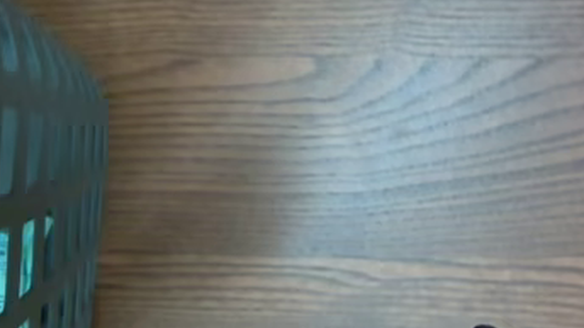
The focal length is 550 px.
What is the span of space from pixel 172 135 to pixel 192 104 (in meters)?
0.023

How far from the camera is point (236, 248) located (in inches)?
13.61

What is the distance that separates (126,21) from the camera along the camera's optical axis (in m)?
0.335

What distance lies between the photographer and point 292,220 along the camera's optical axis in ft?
1.136

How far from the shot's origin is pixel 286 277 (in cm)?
34.8

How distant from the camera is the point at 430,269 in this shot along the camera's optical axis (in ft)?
1.153

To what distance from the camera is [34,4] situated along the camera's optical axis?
33.2 cm

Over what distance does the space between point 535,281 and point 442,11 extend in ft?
0.567

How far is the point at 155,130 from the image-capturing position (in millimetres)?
340

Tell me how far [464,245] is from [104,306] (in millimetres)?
229

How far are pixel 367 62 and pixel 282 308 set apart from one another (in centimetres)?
16.1

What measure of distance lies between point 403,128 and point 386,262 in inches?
3.26

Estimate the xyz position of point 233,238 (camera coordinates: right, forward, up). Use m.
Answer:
(-0.038, 0.345, -0.047)

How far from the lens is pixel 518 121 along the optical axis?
349mm

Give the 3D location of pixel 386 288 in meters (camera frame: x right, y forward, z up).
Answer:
(0.057, 0.351, -0.077)

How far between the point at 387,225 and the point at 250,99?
0.114 meters

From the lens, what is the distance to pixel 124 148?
339mm

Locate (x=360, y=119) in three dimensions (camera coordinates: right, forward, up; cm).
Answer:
(4.0, 34.5, 2.7)
